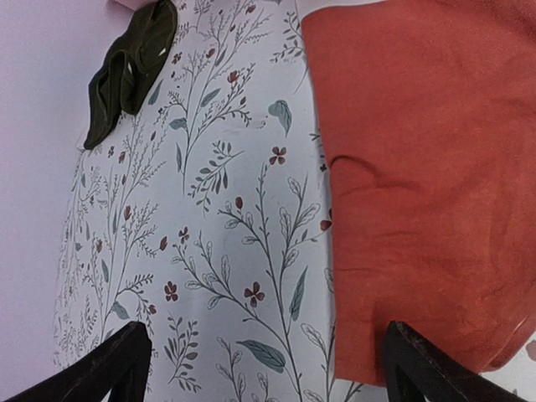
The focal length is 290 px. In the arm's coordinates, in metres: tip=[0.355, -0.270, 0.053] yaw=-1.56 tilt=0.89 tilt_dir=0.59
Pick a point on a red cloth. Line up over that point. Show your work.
Red cloth: at (427, 176)
Going straight down, the gripper lands at: (322, 320)
Error right in the image ≈ 0.058 m
Error up in the image ≈ 0.063 m
Image right, in the arm's axes = (cos(yaw), sin(yaw)) = (cos(-1.56), sin(-1.56)) = (0.011, -1.000)
Image up, in the arm's axes = (-sin(yaw), cos(yaw)) = (1.000, 0.011)
Move = error right * image right + error up * image up = 0.058 * (0.011, -1.000) + 0.063 * (1.000, 0.011) = (0.064, -0.057) m
New position = tip + move = (0.355, -0.270) + (0.064, -0.057) = (0.419, -0.327) m
Distance to move = sqrt(0.064^2 + (-0.057)^2) = 0.086 m
Lined up already (within 0.02 m)? 0.086 >= 0.02, so no
